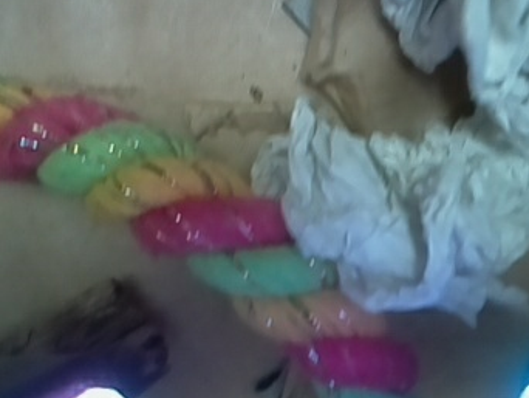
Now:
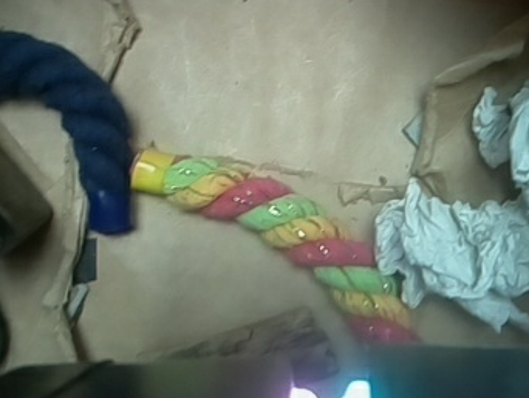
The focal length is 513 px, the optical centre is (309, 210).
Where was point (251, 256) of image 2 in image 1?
[52, 233]
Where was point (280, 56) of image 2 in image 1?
out of view
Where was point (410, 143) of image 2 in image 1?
[297, 26]
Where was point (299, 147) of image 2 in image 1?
[108, 46]
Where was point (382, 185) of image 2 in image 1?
[256, 101]
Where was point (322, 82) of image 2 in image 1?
out of view
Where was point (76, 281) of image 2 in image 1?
out of view
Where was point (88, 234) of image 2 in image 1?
out of view
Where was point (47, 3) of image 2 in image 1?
out of view
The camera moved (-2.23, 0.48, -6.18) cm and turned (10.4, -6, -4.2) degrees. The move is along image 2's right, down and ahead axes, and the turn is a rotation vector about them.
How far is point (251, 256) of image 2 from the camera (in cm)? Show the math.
Match in image 1: (52, 233)
Lens distortion: small
With the camera's turn undone = (52, 233) rotated by (-10.4, 6, 4.2) degrees = (107, 308)
Shift in x = 107 - 251 = -144 px
Pixels from centre = 107 - 309 = -202 px
Depth = (focal length · move right - pixels from centre · move ahead) / shift = (513 · (-2.23) - (-202) · (-6.18)) / (-144) = (-1143.99 - 1248.36) / (-144) = -2392.35 / (-144) = 16.6 cm
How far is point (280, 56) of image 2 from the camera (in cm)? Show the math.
Match in image 1: out of view, so can't triangulate
Depth ≈ 16.1 cm
